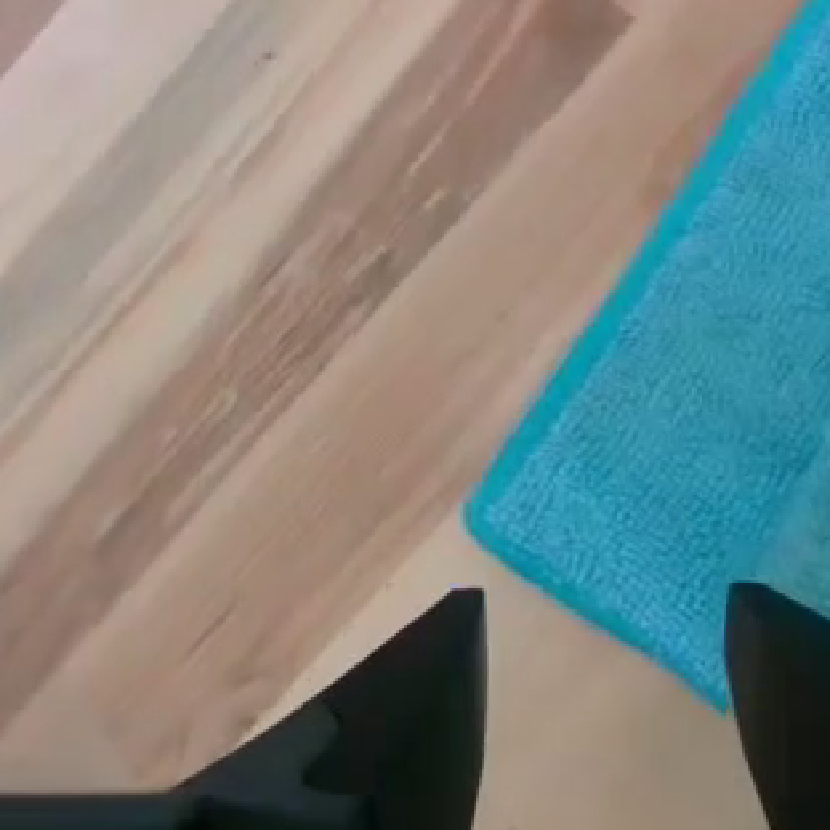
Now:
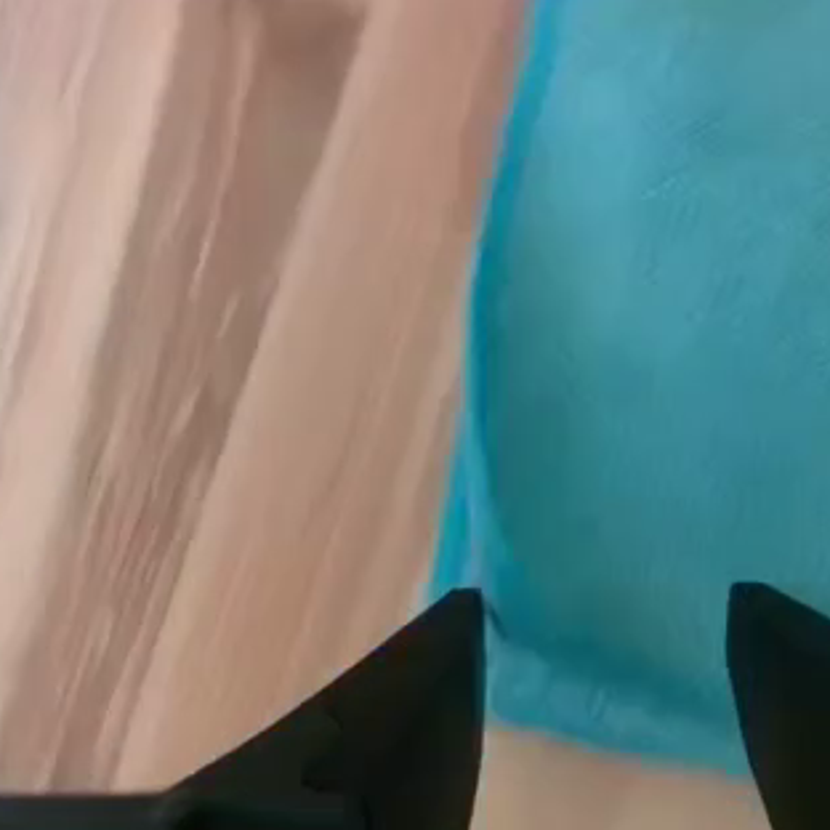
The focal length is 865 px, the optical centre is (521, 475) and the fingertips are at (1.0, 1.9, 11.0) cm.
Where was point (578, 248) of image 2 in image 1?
[727, 258]
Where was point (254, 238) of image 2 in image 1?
[476, 150]
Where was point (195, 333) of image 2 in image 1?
[398, 204]
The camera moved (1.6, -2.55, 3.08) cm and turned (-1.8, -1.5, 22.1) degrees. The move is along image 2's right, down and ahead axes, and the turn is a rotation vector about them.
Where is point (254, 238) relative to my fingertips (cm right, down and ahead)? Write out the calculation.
Match in image 1: (476, 150)
Lens distortion: small
Corrected for the turn = (476, 150) rotated by (1.8, 1.5, -22.1) degrees = (373, 157)
Disparity in x = 373 - 254 = 119 px
Pixels from centre = 373 - 521 = -148 px
Depth = (focal length · move right - pixels from centre · move ahead) / disparity = (865 · 1.6 - (-148) · 3.08) / 119 = (1384 - (-455.84)) / 119 = 1839.84 / 119 = 15.5 cm
Right of the camera = (x - centre x) · depth / focal length = (254 - 521) · 15.5 / 865 = -4.8 cm
Down from the camera = (y - centre y) · depth / focal length = (238 - 475) · 15.5 / 865 = -4.2 cm
Offset = (right, down, depth) - fingertips = (-4.8, -4.2, 15.5) - (1.0, 1.9, 11.0) = (-5.8, -6.1, 4.5) cm
Would closing now pinch that exact spot? no
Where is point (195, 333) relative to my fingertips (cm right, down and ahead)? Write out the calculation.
Match in image 1: (398, 204)
Lens distortion: small
Corrected for the turn = (398, 204) rotated by (1.8, 1.5, -22.1) degrees = (321, 238)
Disparity in x = 321 - 195 = 126 px
Pixels from centre = 321 - 521 = -200 px
Depth = (focal length · move right - pixels from centre · move ahead) / disparity = (865 · 1.6 - (-200) · 3.08) / 126 = (1384 - (-616)) / 126 = 2000 / 126 = 15.9 cm
Right of the camera = (x - centre x) · depth / focal length = (195 - 521) · 15.9 / 865 = -6.0 cm
Down from the camera = (y - centre y) · depth / focal length = (333 - 475) · 15.9 / 865 = -2.6 cm
Offset = (right, down, depth) - fingertips = (-6.0, -2.6, 15.9) - (1.0, 1.9, 11.0) = (-7.0, -4.5, 4.9) cm
Would closing now pinch that exact spot? no
